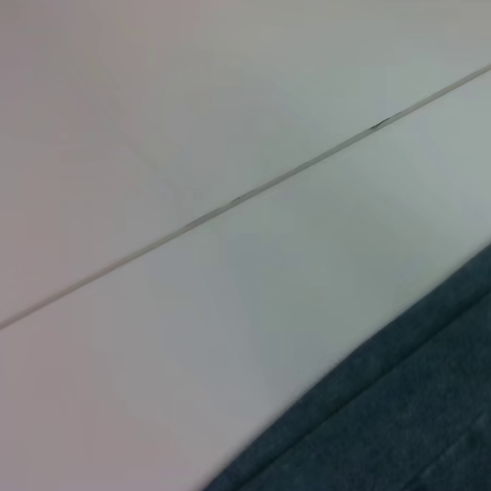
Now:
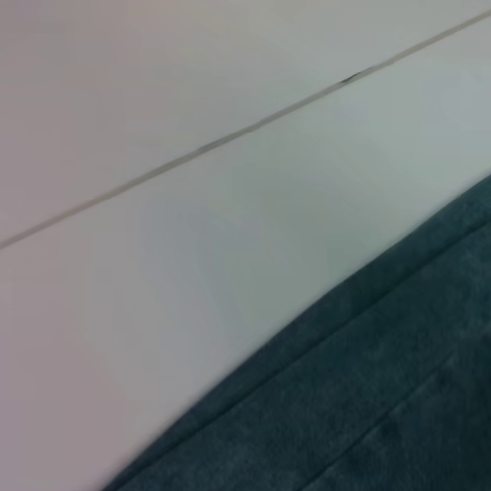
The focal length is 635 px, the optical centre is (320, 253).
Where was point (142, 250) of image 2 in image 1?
[175, 305]
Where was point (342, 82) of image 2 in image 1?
[369, 126]
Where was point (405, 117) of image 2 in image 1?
[433, 162]
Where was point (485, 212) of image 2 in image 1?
out of view
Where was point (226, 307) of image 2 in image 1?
[256, 364]
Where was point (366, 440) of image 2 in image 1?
out of view
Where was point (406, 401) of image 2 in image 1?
[436, 464]
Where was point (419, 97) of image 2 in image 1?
[446, 141]
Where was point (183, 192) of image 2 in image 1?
[214, 245]
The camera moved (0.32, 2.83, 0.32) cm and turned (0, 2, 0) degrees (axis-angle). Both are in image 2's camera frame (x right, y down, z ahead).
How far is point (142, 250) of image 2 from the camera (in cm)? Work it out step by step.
Same point in image 1: (175, 305)
Lens distortion: small
With the camera's turn undone = (175, 305) rotated by (0, -2, 0) degrees = (151, 305)
Disparity in y = 305 - 250 = 55 px
Pixels from centre = 305 - 253 = 52 px
Depth = (focal length * move down - pixels from centre * move ahead) / disparity = (635 * 2.83 - 52 * 0.32) / 55 = (1797.05 - 16.64) / 55 = 1780.41 / 55 = 32.4 cm
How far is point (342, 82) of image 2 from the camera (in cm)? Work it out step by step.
Same point in image 1: (369, 126)
Lens distortion: small
With the camera's turn undone = (369, 126) rotated by (0, -2, 0) degrees = (347, 126)
Disparity in y = 126 - 82 = 44 px
Pixels from centre = 126 - 253 = -127 px
Depth = (focal length * move down - pixels from centre * move ahead) / disparity = (635 * 2.83 - (-127) * 0.32) / 44 = (1797.05 - (-40.64)) / 44 = 1837.69 / 44 = 41.8 cm
